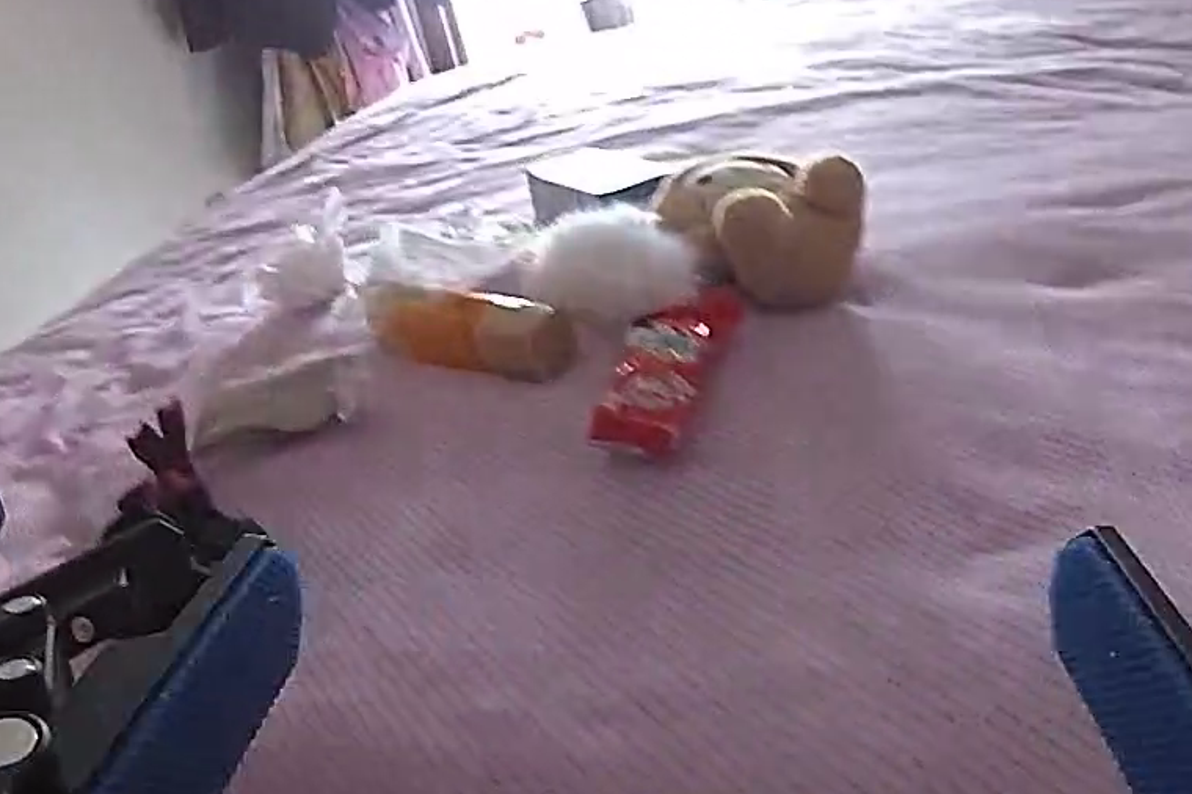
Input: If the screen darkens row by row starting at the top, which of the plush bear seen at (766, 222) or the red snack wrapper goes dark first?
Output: The plush bear.
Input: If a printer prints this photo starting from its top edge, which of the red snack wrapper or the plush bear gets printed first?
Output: The plush bear.
